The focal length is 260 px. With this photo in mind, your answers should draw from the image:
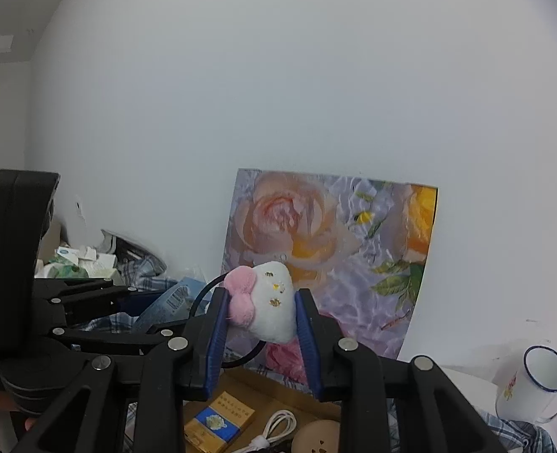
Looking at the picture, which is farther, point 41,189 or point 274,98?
point 274,98

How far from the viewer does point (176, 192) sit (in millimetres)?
513

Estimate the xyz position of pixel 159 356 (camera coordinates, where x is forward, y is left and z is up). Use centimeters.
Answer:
(6.5, 3.5, -3.9)

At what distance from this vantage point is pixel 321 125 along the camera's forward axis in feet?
1.15

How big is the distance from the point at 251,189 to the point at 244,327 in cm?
30.0

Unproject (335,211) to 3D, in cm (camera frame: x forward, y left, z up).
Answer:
(32.1, -7.2, 1.9)

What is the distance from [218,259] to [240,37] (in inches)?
16.90

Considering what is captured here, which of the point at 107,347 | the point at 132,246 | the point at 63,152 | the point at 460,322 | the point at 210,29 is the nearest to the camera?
the point at 107,347

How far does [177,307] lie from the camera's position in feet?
0.50

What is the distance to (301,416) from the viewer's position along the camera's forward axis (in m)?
0.26

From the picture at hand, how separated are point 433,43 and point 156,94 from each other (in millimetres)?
554

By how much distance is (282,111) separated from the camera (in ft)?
1.22

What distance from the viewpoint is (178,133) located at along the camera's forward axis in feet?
1.57

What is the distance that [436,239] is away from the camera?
31.2 centimetres

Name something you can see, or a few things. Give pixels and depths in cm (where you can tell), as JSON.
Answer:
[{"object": "cardboard tray", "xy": [260, 385], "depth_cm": 29.5}, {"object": "pink bow", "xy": [241, 308], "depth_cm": 10.6}, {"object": "blue-and-yellow box", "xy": [220, 427], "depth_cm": 22.6}, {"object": "white cable", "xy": [260, 440]}, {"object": "white mug", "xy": [533, 389]}]

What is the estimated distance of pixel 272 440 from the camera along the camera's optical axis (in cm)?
21.8

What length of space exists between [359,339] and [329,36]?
427mm

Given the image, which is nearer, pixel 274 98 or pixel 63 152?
pixel 274 98
